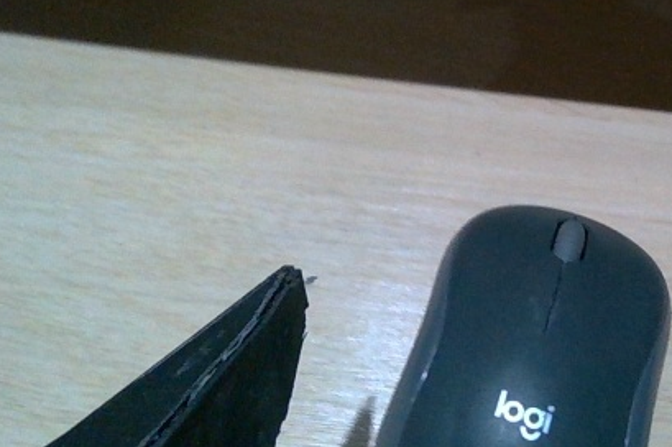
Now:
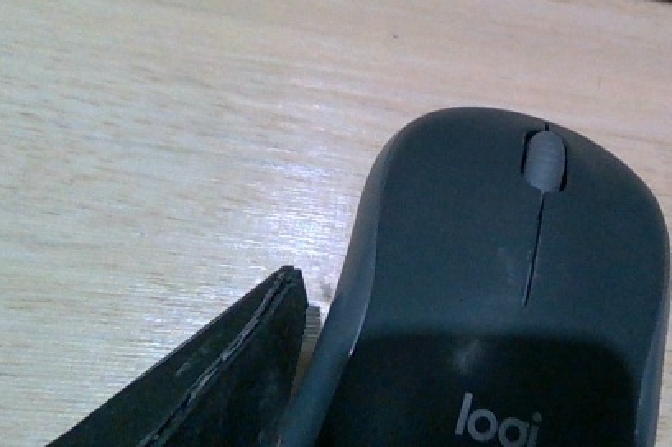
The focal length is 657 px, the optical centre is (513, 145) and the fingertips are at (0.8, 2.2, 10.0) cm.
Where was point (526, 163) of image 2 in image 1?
[555, 242]
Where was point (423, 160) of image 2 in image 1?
[481, 242]
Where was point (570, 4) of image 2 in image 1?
[612, 122]
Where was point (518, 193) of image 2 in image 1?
[547, 262]
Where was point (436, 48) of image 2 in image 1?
[510, 162]
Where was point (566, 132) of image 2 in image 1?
[588, 221]
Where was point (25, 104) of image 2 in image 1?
[227, 213]
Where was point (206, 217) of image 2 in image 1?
[349, 288]
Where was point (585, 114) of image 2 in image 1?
[625, 205]
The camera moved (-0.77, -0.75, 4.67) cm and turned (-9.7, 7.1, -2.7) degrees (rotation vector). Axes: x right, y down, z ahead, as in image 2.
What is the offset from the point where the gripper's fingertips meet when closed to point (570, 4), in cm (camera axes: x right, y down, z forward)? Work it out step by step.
Same point in image 1: (612, 122)
Lens distortion: small
Corrected for the turn = (612, 122) rotated by (9.7, -7.1, 2.7) degrees = (534, 13)
Parallax in x = 534 - 570 = -36 px
Pixels from centre = 534 - 513 = 21 px
Depth = (focal length * move right - pixels from centre * move ahead) / parallax = (657 * (-0.77) - 21 * 4.67) / (-36) = (-505.89 - 98.07) / (-36) = -603.96 / (-36) = 16.8 cm
Right of the camera = (x - centre x) * depth / focal length = (570 - 513) * 16.8 / 657 = 1.5 cm
Down from the camera = (y - centre y) * depth / focal length = (4 - 145) * 16.8 / 657 = -3.6 cm
Offset = (right, down, depth) - fingertips = (1.5, -3.6, 16.8) - (0.8, 2.2, 10.0) = (0.7, -5.8, 6.8) cm
Would the fingertips close on that exact spot? no
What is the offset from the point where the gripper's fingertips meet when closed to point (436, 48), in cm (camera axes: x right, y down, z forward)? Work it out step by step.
Same point in image 1: (510, 162)
Lens distortion: small
Corrected for the turn = (510, 162) rotated by (9.7, -7.1, 2.7) degrees = (429, 48)
Parallax in x = 429 - 436 = -7 px, too small to triangulate
Depth by eye ≈ 15.2 cm
Right of the camera = (x - centre x) * depth / focal length = (436 - 513) * 15.2 / 657 = -1.8 cm
Down from the camera = (y - centre y) * depth / focal length = (48 - 145) * 15.2 / 657 = -2.2 cm
Offset = (right, down, depth) - fingertips = (-1.8, -2.2, 15.2) - (0.8, 2.2, 10.0) = (-2.6, -4.4, 5.2) cm
Would the fingertips close on that exact spot? no
